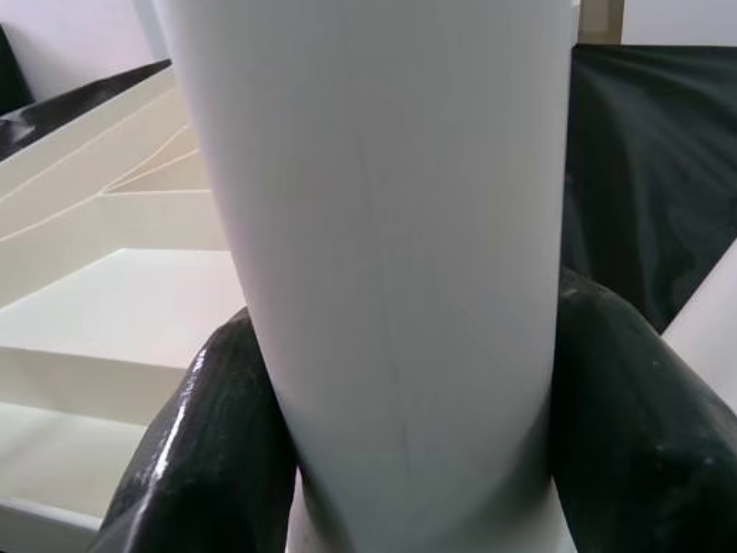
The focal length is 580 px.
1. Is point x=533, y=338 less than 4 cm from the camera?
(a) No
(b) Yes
(a)
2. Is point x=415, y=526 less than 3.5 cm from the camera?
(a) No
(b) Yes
(a)
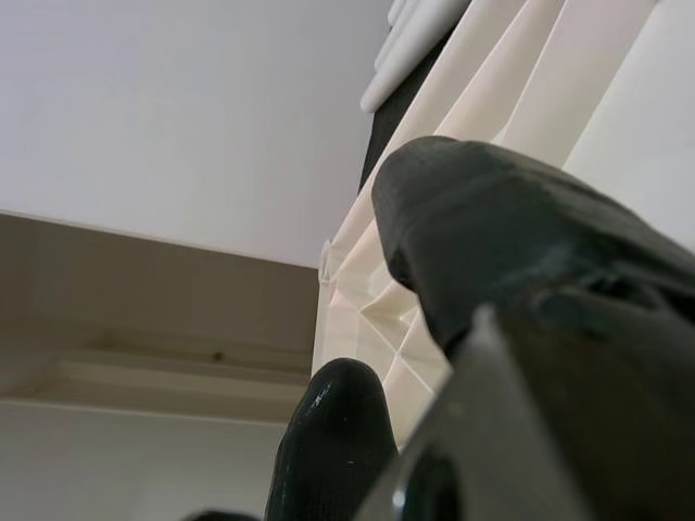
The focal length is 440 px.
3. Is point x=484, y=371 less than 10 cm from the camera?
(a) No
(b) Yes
(b)
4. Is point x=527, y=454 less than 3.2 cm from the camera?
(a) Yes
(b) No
(b)
